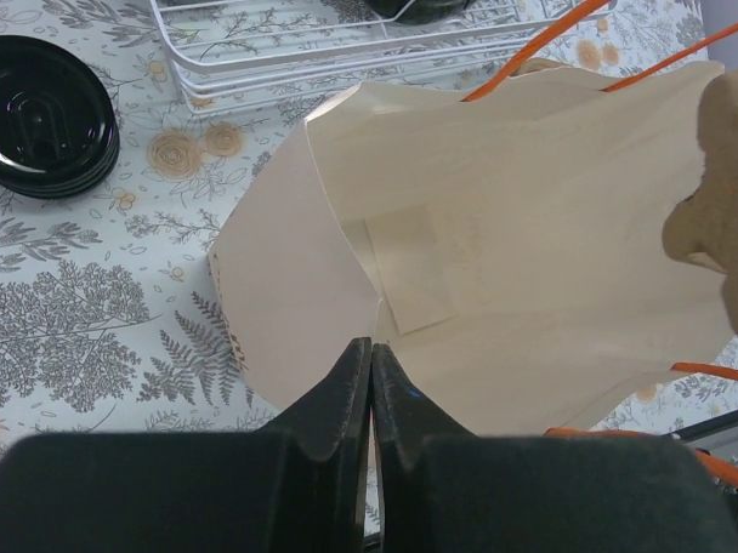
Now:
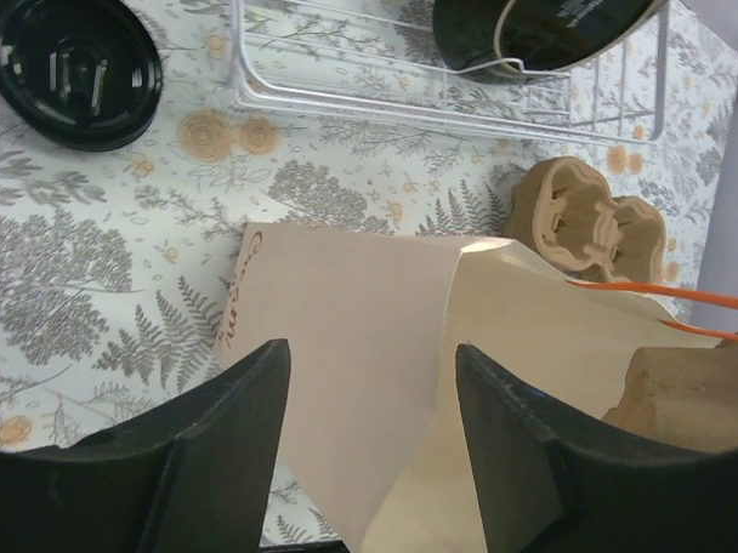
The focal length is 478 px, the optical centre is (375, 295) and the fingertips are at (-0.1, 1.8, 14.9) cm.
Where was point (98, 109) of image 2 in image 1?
[63, 152]
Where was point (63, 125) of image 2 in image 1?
[37, 176]
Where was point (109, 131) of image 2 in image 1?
[78, 168]
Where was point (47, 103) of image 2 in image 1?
[18, 161]
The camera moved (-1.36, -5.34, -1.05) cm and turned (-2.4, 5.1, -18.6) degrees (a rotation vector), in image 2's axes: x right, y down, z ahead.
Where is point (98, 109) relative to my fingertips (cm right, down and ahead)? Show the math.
Match in image 1: (63, 152)
Lens distortion: small
Without the rotation = (63, 152) rotated by (2.4, -5.1, 18.6) degrees = (65, 13)
Disparity in y = 13 - 109 = -96 px
Pixels from centre = 13 - 295 = -282 px
Depth = (focal length * move down - pixels from centre * move ahead) / disparity = (478 * (-5.34) - (-282) * (-1.05)) / (-96) = (-2552.52 - 296.1) / (-96) = -2848.62 / (-96) = 29.7 cm
Right of the camera ≈ -17.4 cm
Down from the camera ≈ -11.7 cm
Offset = (right, down, depth) - fingertips = (-17.4, -11.7, 29.7) - (-0.1, 1.8, 14.9) = (-17.3, -13.5, 14.8) cm
Between the fingers? no
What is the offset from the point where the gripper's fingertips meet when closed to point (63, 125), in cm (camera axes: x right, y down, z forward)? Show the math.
Match in image 1: (37, 176)
Lens distortion: small
Without the rotation = (37, 176) rotated by (2.4, -5.1, 18.6) degrees = (29, 28)
Disparity in y = 28 - 125 = -97 px
Pixels from centre = 28 - 295 = -267 px
Depth = (focal length * move down - pixels from centre * move ahead) / disparity = (478 * (-5.34) - (-267) * (-1.05)) / (-97) = (-2552.52 - 280.35) / (-97) = -2832.87 / (-97) = 29.2 cm
Right of the camera ≈ -19.3 cm
Down from the camera ≈ -10.6 cm
Offset = (right, down, depth) - fingertips = (-19.3, -10.6, 29.2) - (-0.1, 1.8, 14.9) = (-19.2, -12.4, 14.3) cm
Between the fingers? no
